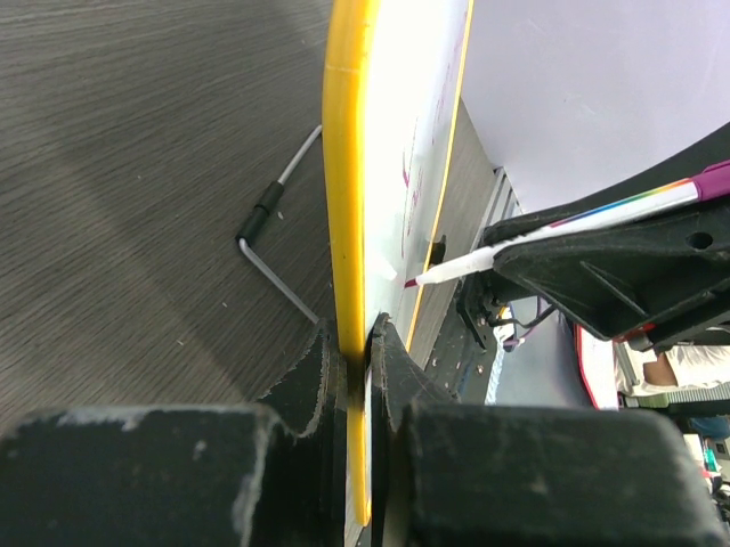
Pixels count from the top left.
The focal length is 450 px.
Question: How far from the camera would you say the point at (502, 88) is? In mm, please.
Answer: Approx. 704 mm

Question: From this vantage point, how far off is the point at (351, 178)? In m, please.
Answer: Approx. 0.080 m

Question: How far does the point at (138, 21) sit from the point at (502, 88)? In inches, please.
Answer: Approx. 23.4 in

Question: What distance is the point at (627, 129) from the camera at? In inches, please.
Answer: Approx. 26.6 in

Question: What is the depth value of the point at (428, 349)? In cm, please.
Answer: Approx. 41.7 cm

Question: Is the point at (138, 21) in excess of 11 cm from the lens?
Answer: Yes

